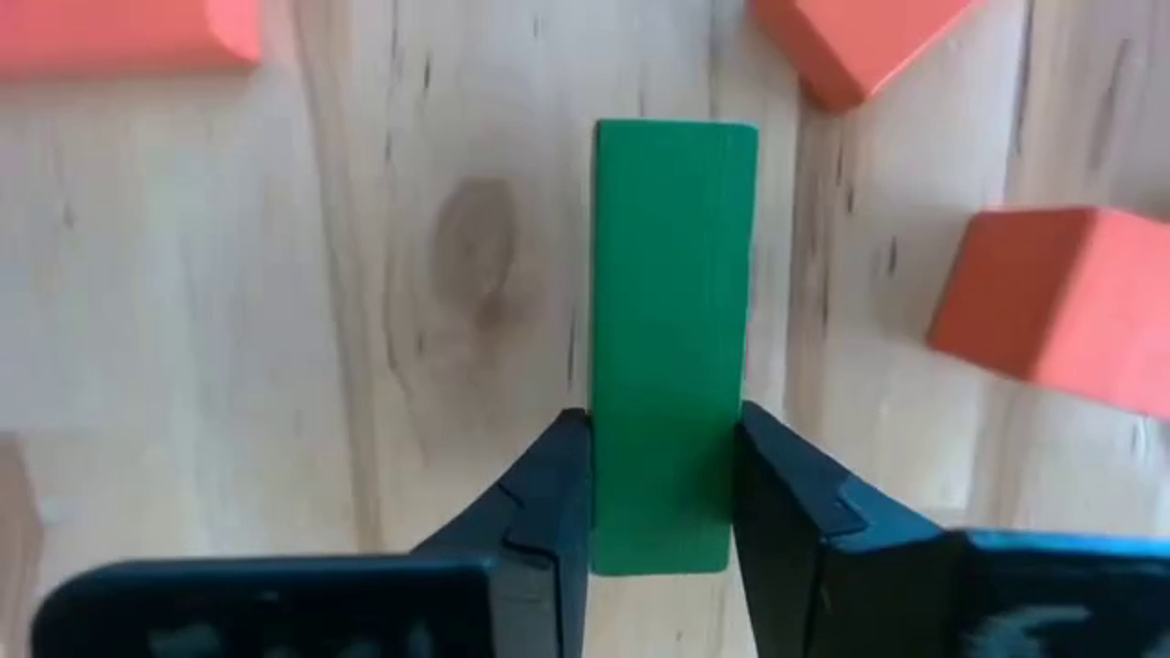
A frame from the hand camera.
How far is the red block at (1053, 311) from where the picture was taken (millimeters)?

101 millimeters.

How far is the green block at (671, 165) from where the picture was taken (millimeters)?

94 millimeters.

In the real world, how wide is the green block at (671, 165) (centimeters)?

2.5 centimeters

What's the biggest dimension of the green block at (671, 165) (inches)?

Roughly 3.0 inches at its longest.

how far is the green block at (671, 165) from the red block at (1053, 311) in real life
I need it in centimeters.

Straight line: 7.1 centimeters.

